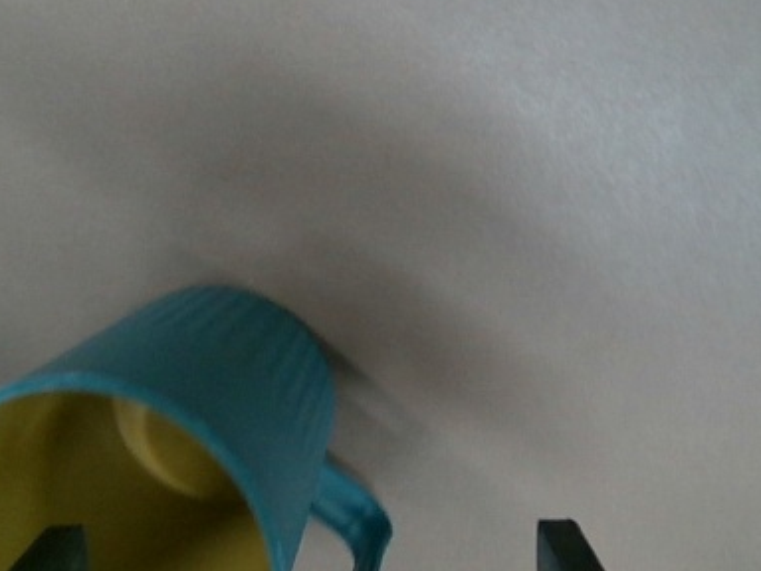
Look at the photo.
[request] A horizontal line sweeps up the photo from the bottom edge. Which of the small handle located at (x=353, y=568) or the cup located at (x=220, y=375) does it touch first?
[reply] The small handle
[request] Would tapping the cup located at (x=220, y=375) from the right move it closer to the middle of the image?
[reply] No
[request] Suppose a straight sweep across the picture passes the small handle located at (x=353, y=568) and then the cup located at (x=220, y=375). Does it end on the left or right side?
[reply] Left
